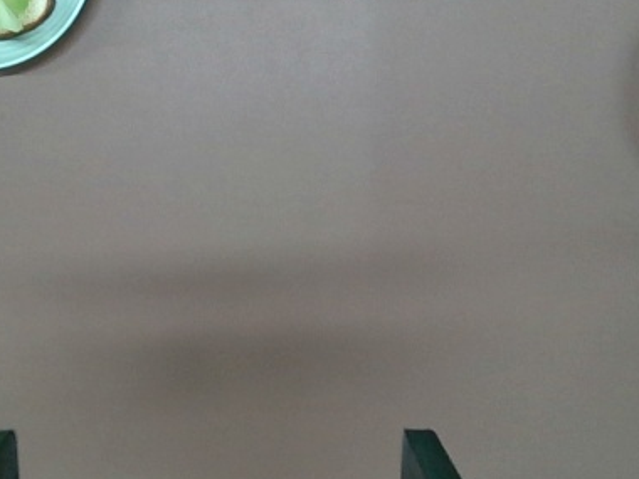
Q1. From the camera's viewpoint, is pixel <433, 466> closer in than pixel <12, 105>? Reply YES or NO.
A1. YES

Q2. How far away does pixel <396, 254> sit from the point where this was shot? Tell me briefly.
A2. Around 58.7 centimeters.

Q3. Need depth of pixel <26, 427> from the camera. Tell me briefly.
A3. The depth is 58.4 centimeters.

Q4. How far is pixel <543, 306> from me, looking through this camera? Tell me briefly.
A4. Around 60.9 centimeters.

